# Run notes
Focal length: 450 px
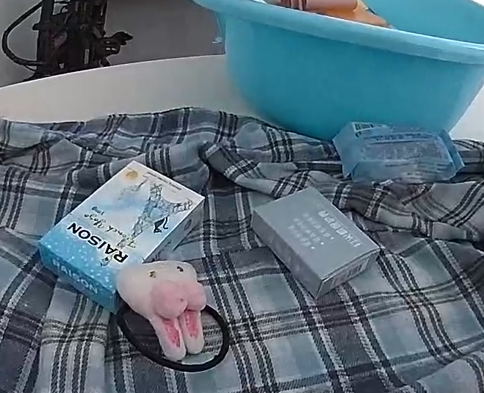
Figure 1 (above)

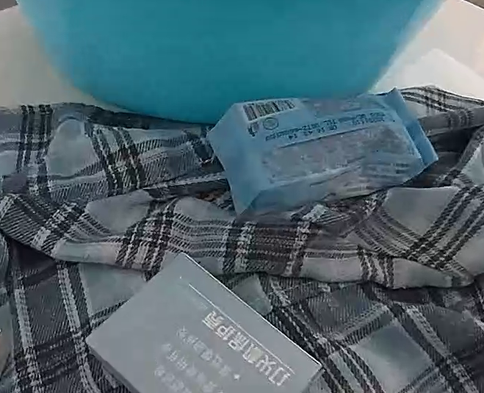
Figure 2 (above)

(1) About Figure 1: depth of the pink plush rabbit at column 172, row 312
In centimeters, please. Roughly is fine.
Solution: About 21 cm
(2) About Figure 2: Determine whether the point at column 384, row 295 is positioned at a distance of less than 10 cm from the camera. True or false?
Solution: False
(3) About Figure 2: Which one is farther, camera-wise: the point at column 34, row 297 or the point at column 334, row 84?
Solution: The point at column 334, row 84
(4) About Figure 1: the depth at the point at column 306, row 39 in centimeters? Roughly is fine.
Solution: About 29 cm
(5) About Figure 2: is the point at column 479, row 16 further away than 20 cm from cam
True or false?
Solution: True
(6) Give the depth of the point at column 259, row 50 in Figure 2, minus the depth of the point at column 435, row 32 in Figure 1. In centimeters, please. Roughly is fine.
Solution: -29 cm
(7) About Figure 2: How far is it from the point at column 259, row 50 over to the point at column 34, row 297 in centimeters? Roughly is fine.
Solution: About 13 cm
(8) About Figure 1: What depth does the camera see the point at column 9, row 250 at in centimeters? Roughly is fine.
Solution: About 23 cm
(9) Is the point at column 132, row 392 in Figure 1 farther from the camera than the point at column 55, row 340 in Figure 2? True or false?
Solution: True
